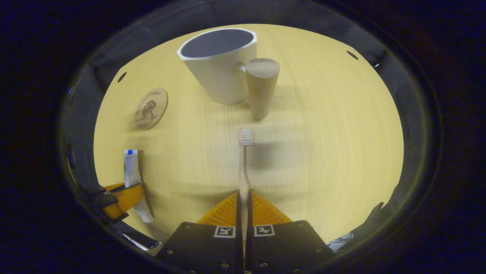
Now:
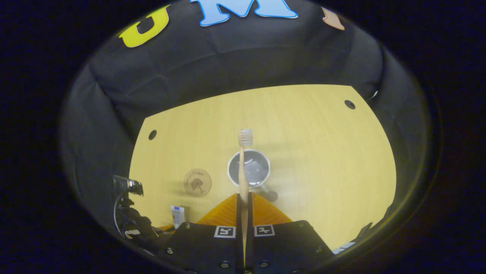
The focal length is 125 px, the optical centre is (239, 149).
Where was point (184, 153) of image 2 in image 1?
[145, 80]
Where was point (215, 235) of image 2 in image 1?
on the gripper
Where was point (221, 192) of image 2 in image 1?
[176, 114]
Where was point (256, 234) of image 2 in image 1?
on the gripper
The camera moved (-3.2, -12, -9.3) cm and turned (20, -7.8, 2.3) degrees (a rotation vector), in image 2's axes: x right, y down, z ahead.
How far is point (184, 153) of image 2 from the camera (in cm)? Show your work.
Same point in image 1: (145, 80)
Lens distortion: too large to triangulate
Depth: about 38.2 cm
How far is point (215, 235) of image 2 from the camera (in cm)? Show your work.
Same point in image 1: it moves with the camera, so can't triangulate
Depth: about 6.2 cm
